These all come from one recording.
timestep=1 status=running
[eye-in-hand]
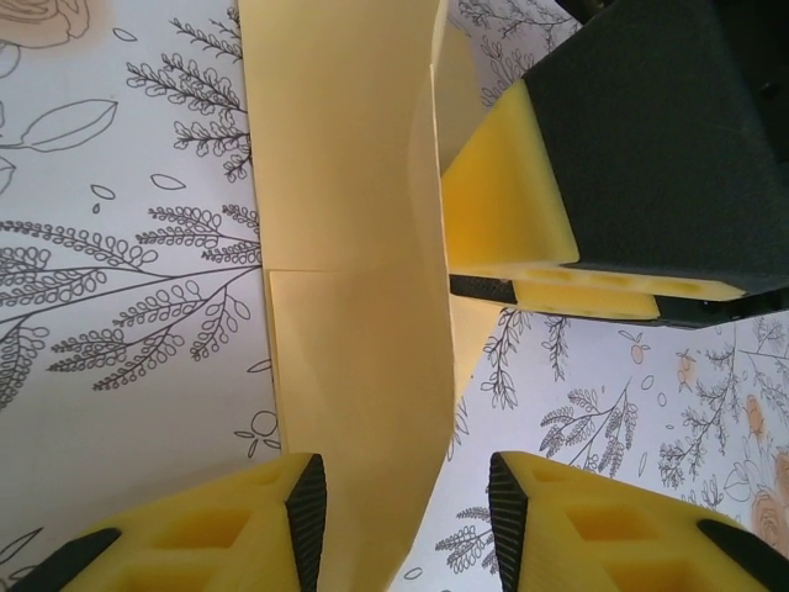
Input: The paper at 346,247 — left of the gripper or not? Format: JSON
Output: {"answer": true}
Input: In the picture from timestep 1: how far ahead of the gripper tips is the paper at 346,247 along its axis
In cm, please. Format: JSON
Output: {"answer_cm": 4.0}
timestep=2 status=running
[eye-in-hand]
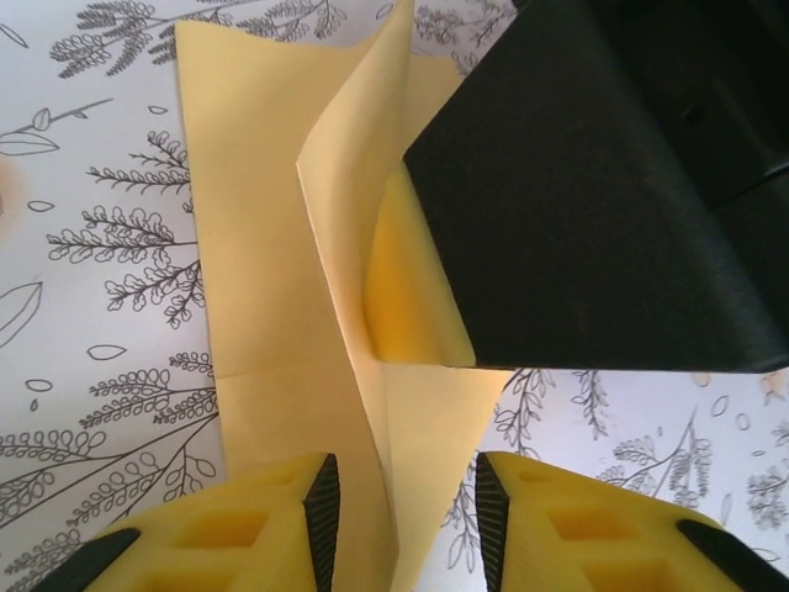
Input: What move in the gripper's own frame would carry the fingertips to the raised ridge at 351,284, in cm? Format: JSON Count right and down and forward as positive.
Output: {"right_cm": -1.2, "down_cm": -2.9, "forward_cm": 2.6}
